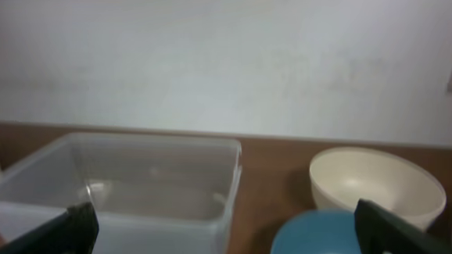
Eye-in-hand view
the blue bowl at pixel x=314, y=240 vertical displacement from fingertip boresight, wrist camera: down by 18.3 centimeters
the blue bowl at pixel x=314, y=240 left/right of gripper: right
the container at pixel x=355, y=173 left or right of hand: right
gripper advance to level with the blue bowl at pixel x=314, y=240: 14.6 centimeters
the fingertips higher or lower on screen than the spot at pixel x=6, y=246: higher
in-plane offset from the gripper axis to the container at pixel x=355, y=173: right by 23.2 centimeters; down by 19.0 centimeters
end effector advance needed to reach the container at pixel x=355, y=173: 29.0 centimeters
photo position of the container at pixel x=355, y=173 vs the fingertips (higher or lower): higher
